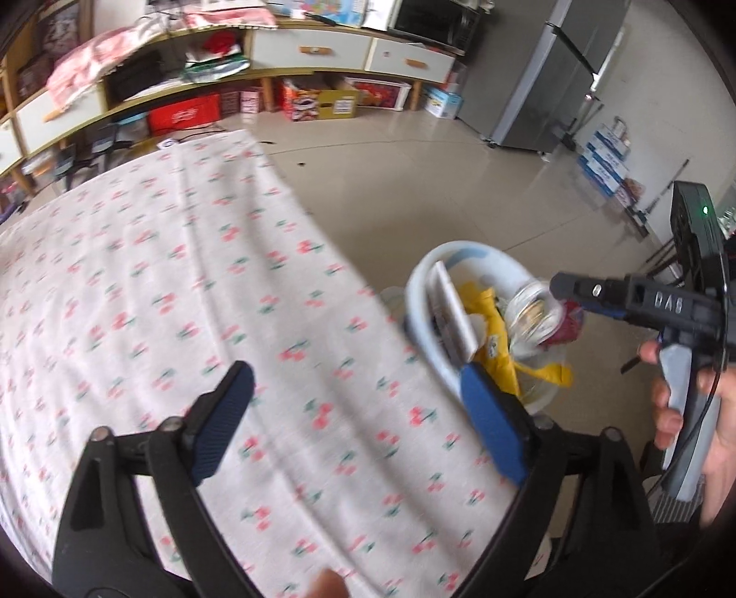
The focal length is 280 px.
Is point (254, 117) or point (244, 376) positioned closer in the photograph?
point (244, 376)

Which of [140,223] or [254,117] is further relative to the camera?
[254,117]

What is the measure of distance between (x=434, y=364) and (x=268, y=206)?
0.19 meters

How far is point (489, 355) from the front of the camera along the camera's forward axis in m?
0.24

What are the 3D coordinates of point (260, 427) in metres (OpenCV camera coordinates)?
(-0.055, 0.078, 0.141)

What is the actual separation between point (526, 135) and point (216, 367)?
1757 millimetres

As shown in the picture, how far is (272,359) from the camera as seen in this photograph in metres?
0.16

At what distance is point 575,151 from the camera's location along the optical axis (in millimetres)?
2206

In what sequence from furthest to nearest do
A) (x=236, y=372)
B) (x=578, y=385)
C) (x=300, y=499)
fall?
(x=578, y=385)
(x=300, y=499)
(x=236, y=372)

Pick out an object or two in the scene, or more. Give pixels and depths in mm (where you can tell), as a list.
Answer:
- yellow wrapper (495, 341): 240 mm
- cherry-print tablecloth (161, 299): 165 mm
- bin (426, 322): 212 mm
- long low cabinet (313, 51): 759 mm
- grey fridge (552, 74)

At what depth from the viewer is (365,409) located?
6.44 inches

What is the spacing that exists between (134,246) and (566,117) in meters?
2.16

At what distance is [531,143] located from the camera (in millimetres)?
1317

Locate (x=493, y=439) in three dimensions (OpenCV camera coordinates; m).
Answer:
(0.045, 0.049, 0.075)

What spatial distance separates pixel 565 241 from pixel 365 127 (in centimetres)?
96.4

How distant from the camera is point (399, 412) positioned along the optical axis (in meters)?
0.17

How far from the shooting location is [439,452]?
15.6cm

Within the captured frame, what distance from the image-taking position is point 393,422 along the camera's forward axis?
163 millimetres
